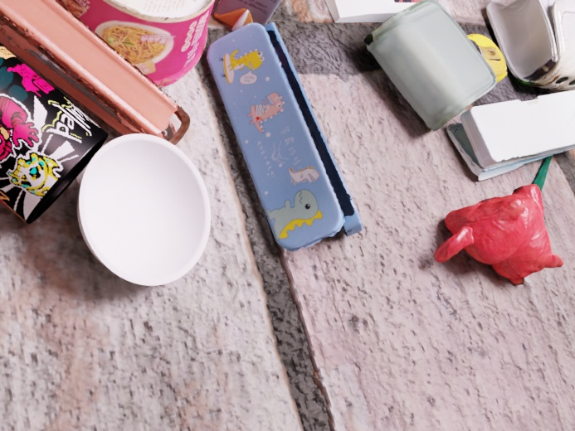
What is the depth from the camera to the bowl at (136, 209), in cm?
56.0
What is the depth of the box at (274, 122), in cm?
68.5
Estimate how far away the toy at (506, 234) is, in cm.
72.4
